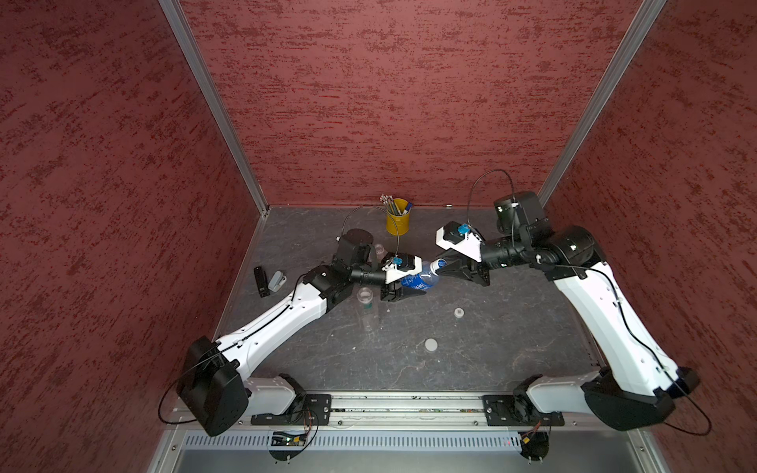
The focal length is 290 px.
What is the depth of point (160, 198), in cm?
70.6
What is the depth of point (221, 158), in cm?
97.1
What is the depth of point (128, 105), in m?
0.621
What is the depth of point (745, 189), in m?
0.540
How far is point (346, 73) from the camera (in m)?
0.839
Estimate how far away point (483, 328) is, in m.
0.904
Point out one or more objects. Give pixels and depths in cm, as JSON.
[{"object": "black stapler", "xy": [261, 279], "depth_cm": 97.1}, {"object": "perforated cable tray", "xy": [386, 442], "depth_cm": 71.6}, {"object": "aluminium mounting rail", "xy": [335, 410], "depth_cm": 76.5}, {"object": "pencils bundle in cup", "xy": [389, 202], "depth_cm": 101.6}, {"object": "flat white bottle cap", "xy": [431, 344], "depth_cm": 86.7}, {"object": "grey small stapler", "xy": [278, 280], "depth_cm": 97.1}]
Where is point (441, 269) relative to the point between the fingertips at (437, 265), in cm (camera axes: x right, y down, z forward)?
0.4, 0.4, -2.9
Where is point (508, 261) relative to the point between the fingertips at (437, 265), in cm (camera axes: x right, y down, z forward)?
11.2, -1.9, -10.0
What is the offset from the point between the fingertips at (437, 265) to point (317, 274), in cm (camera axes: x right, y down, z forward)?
-24.7, 1.3, -5.1
